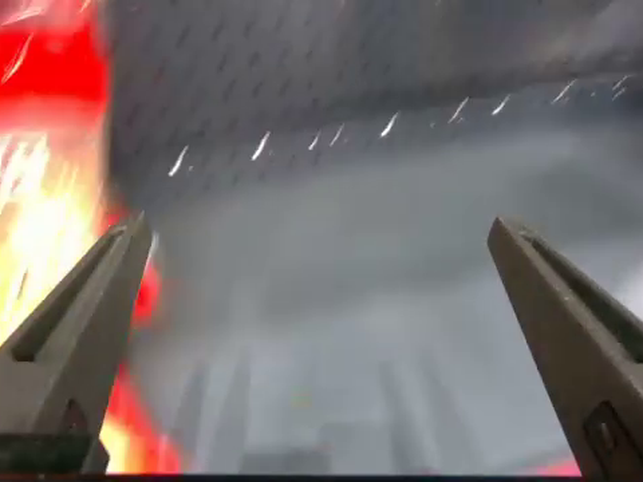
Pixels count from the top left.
Is the spot at <594, 139> further away from the camera than the spot at <346, 222>?
Options: Yes | No
Answer:
Yes
So how far away from us is the spot at <493, 190> in this picture?
Options: 5.1 cm | 19.9 cm | 39.3 cm | 10.1 cm
Answer:
39.3 cm
Depth reading at the spot at <318, 426>?
Options: 22.4 cm | 14.7 cm
Answer:
22.4 cm
what is distance of the spot at <575, 133> to the camera
Options: 74.3 cm | 20.3 cm | 48.2 cm | 31.3 cm
Answer:
48.2 cm
Tell me if the spot at <618, 46> is nearer to the camera than 32 cm.
Options: No | Yes
Answer:
No
I'd like the distance from the camera to the spot at <126, 398>.
Options: 13.3 cm | 23.1 cm
Answer:
23.1 cm
Measure how far the spot at <594, 139> and the spot at <493, 190> are from each other.
Options: 29.0 cm | 51.7 cm | 16.3 cm | 91.9 cm
Answer:
16.3 cm
Tell me how far it is between the spot at <126, 398> and the spot at <318, 426>.
Options: 10.5 cm | 7.1 cm
Answer:
10.5 cm
